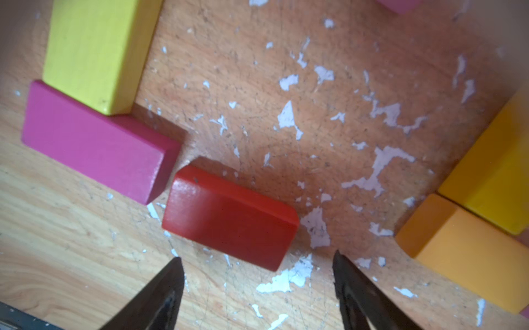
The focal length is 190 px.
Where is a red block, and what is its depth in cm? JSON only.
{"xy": [217, 213], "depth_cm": 8.5}
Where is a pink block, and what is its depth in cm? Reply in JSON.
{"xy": [113, 149], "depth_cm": 8.0}
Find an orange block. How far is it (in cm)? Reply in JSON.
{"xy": [445, 237], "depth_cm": 8.2}
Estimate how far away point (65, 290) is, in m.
0.121
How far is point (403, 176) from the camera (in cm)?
9.2
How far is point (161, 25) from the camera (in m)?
0.082
